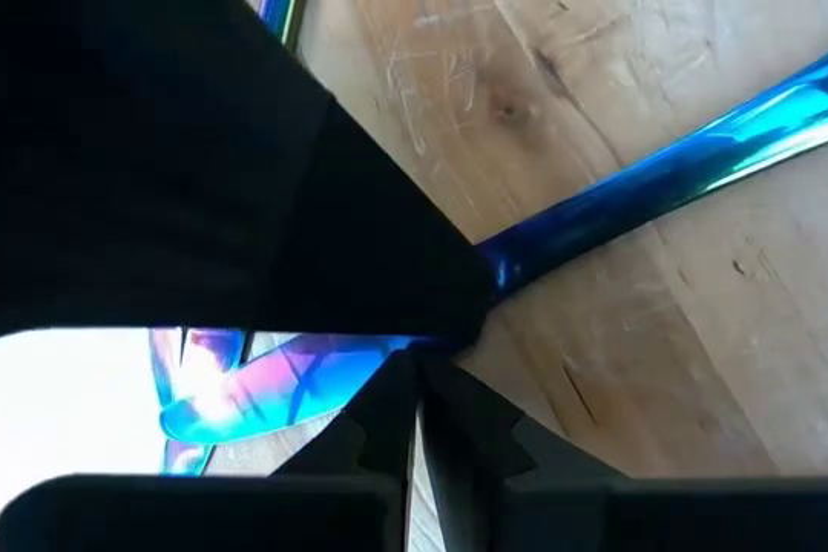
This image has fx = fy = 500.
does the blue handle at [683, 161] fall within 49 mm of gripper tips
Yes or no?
no
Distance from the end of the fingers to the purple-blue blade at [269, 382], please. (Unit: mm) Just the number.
36
